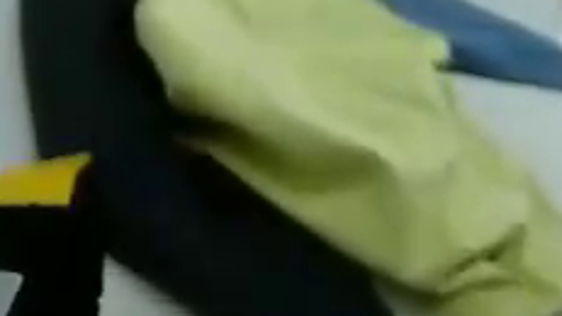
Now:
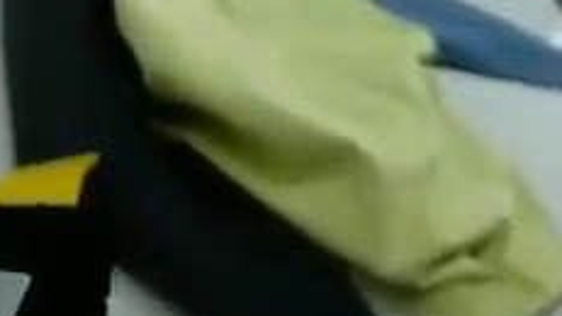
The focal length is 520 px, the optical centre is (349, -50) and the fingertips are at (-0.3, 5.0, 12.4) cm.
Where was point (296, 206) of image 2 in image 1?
[316, 215]
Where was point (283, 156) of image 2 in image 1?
[303, 166]
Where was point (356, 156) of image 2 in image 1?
[376, 165]
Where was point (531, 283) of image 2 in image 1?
[547, 286]
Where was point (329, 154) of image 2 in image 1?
[349, 163]
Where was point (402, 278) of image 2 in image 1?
[423, 284]
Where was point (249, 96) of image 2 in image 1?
[269, 106]
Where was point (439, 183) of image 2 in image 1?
[456, 189]
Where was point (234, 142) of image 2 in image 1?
[254, 153]
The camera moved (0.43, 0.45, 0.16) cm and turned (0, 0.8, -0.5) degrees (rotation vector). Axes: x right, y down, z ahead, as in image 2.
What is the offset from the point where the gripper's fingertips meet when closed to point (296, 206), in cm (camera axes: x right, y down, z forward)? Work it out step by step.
Same point in image 1: (316, 215)
Lens distortion: too large to triangulate
Depth by eye ~ 18.1 cm
Right of the camera ~ -2.0 cm
Down from the camera ~ 9.8 cm
Offset = (right, down, depth) - fingertips = (-2.0, 9.8, 18.1) - (-0.3, 5.0, 12.4) = (-1.7, 4.8, 5.7) cm
Is that point where the fingertips would close? no
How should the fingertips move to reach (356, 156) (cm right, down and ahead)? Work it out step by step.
Same point in image 1: (376, 165)
Lens distortion: too large to triangulate
Depth by eye ~ 19.7 cm
Right of the camera ~ 0.3 cm
Down from the camera ~ 8.3 cm
Offset = (right, down, depth) - fingertips = (0.3, 8.3, 19.7) - (-0.3, 5.0, 12.4) = (0.6, 3.3, 7.3) cm
Is that point where the fingertips would close? no
